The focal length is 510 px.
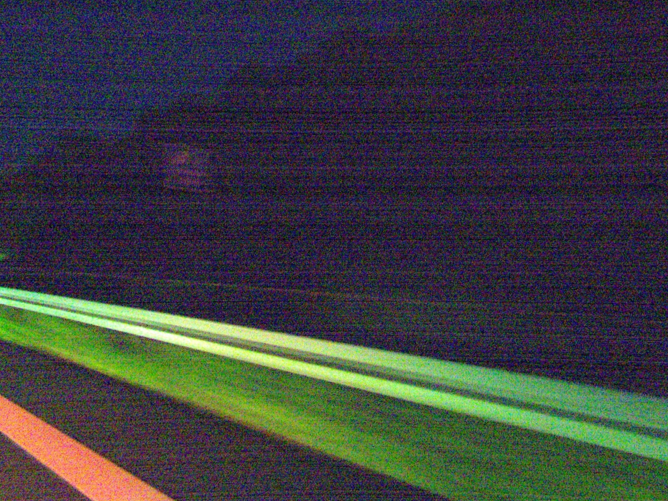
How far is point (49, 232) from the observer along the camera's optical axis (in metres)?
71.1

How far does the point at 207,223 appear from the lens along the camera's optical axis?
153 ft

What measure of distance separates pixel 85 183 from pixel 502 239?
54317 millimetres

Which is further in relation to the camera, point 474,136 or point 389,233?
point 389,233

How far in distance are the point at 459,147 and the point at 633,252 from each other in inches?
425

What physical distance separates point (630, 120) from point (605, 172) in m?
2.57

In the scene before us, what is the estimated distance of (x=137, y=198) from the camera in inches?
1994

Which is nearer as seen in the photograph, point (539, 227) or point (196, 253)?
point (539, 227)

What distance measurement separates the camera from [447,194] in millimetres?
29675

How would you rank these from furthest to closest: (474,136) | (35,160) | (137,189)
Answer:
1. (35,160)
2. (137,189)
3. (474,136)

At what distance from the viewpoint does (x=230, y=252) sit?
4011 centimetres

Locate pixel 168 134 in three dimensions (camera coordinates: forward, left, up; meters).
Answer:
(46.11, 15.02, 10.25)

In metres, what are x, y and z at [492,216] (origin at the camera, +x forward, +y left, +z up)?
(27.55, -8.69, 1.80)

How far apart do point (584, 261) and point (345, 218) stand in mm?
16005

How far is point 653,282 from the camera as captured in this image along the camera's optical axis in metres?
19.0

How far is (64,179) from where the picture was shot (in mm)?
67508

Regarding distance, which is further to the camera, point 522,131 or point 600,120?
point 600,120

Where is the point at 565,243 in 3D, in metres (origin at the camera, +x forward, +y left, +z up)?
(24.57, -11.32, 0.31)

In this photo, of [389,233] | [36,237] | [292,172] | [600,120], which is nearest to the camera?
[600,120]

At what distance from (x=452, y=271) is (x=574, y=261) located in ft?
20.0

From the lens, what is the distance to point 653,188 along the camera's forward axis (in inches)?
896

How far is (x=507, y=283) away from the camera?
75.3 feet

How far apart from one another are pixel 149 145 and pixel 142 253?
12.0 m
